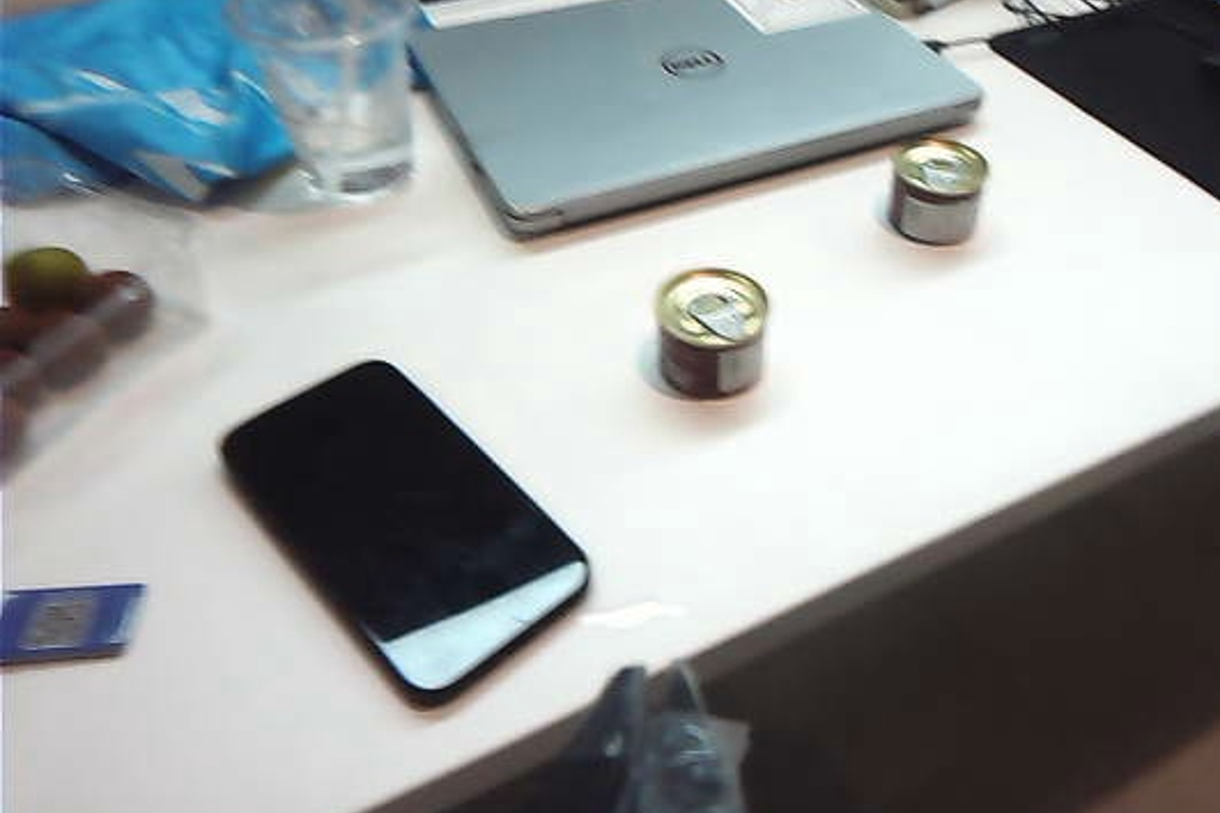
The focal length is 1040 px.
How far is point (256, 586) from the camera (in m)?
0.405
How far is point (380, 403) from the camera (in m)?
0.465
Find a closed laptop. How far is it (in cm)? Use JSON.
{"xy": [690, 93], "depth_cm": 66.5}
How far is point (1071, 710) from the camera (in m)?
1.173
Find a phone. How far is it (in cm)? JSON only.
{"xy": [403, 522], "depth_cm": 41.9}
